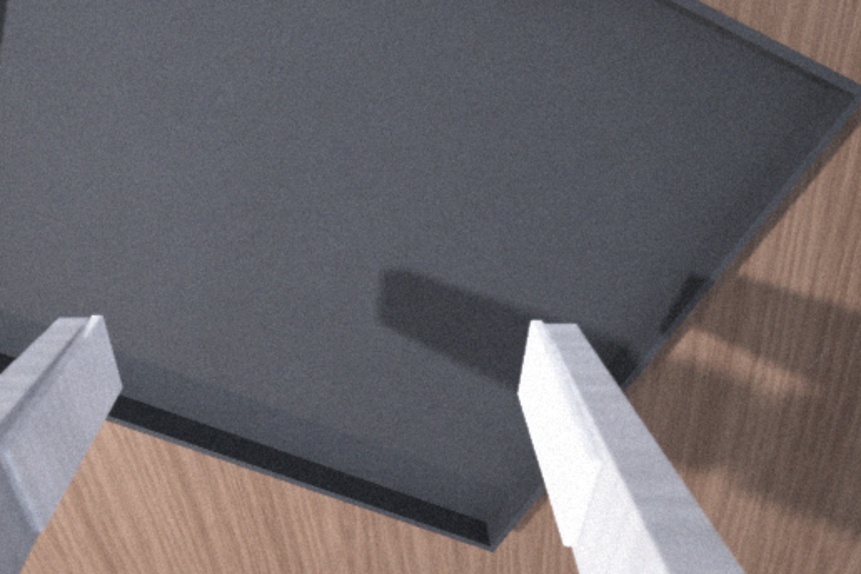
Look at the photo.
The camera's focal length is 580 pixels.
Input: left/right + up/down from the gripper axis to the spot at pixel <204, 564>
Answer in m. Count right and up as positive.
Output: [-0.052, -0.147]
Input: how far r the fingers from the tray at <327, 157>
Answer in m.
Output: 0.061
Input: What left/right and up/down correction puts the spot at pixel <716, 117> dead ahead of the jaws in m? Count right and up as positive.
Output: [0.092, 0.027]
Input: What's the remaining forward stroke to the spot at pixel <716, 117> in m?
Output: 0.059
